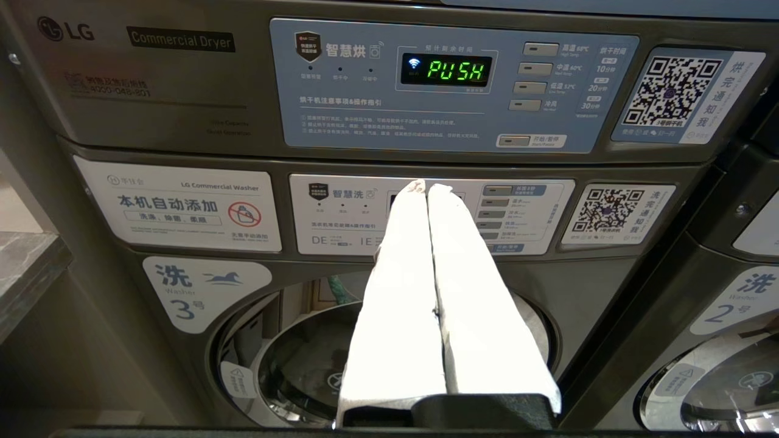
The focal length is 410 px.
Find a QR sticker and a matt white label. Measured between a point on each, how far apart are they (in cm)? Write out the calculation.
QR sticker: pixel (677, 78), depth ≈ 34.1 cm
Matt white label: pixel (187, 207), depth ≈ 40.6 cm
Difference across the image ≈ 46.1 cm
Depth difference = 40.6 - 34.1 = 6.5 cm
Total distance = √(difference across the image² + depth difference²) = √(46.1² + 6.5²) = 46.6 cm
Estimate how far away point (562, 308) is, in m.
0.55
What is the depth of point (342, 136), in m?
0.35
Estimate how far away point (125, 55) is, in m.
0.31
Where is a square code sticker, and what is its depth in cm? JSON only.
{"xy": [618, 210], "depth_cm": 44.0}
